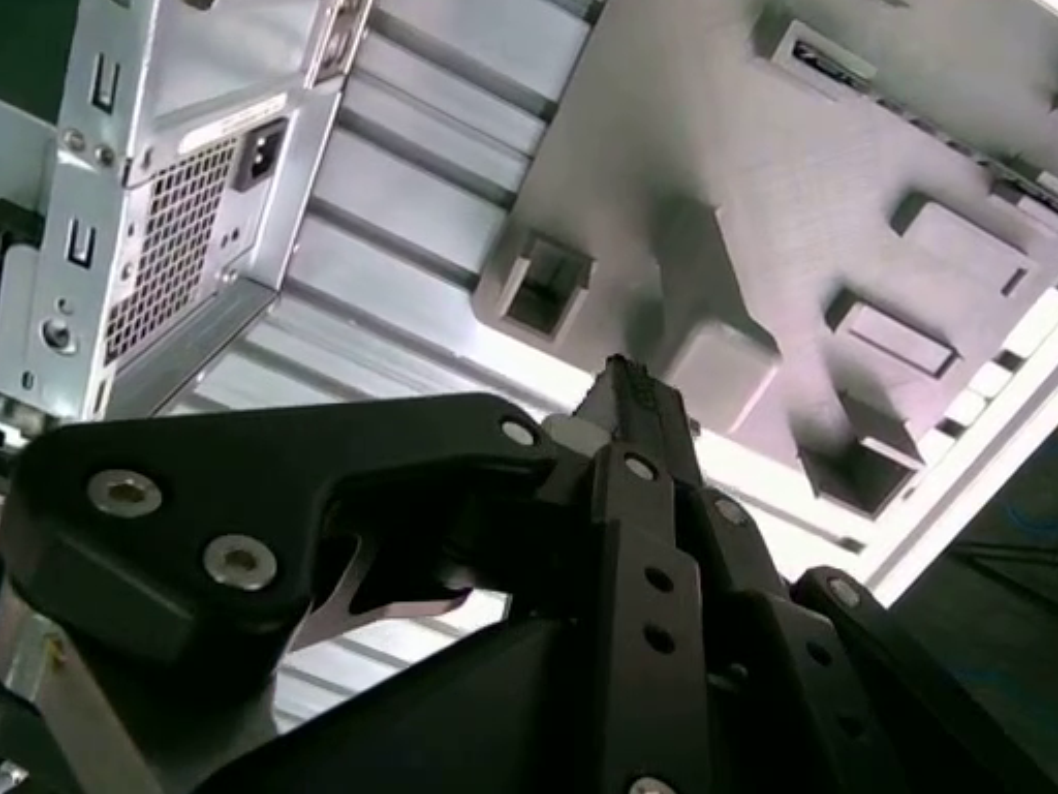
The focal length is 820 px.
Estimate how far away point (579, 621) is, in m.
0.091
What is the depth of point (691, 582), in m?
0.098
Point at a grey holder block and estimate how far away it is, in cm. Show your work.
Position in the image: (930, 226)
Edge pixels: (900, 210), (1024, 281)
Apparent size = √((1024 − 900)² + (281 − 210)²) = 143 px
True size ≈ 6.0 cm
Depth = focal length × true size ÷ apparent size = 820 × 6.0 ÷ 143 = 34.4 cm
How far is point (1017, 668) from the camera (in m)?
1.579
